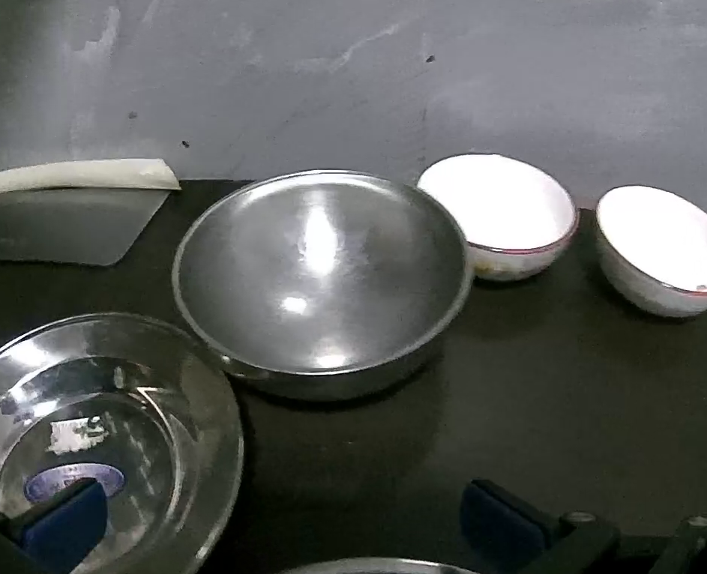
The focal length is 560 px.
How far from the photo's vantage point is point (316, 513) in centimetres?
20.0

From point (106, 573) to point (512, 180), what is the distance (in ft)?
0.912

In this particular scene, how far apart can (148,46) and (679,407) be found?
1.167 feet

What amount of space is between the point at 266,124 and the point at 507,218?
0.161 meters

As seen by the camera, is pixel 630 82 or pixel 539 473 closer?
pixel 539 473

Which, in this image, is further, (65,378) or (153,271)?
(153,271)

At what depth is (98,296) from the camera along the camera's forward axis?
29.1 centimetres

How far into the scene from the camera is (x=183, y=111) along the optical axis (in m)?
0.342

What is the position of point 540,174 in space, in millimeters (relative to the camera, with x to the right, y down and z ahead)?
(106, -65, 300)

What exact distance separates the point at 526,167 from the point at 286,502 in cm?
22.1

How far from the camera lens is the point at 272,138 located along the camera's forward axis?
1.148 feet

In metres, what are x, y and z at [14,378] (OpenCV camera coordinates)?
(-0.161, 0.041, 0.227)

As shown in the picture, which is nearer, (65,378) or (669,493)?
(669,493)

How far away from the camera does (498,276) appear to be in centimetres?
27.3

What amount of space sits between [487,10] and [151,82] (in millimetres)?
210

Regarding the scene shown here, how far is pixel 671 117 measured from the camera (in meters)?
0.290

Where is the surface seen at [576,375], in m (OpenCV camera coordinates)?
(0.104, 0.038, 0.242)

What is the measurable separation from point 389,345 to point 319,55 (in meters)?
0.177

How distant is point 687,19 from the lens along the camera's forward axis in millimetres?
246

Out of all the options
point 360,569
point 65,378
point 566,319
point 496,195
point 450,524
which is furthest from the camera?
point 496,195

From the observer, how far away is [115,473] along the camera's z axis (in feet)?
0.695

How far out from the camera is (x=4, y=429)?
0.218 metres

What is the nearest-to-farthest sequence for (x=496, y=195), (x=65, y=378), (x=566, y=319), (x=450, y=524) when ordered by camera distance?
(x=450, y=524) → (x=65, y=378) → (x=566, y=319) → (x=496, y=195)
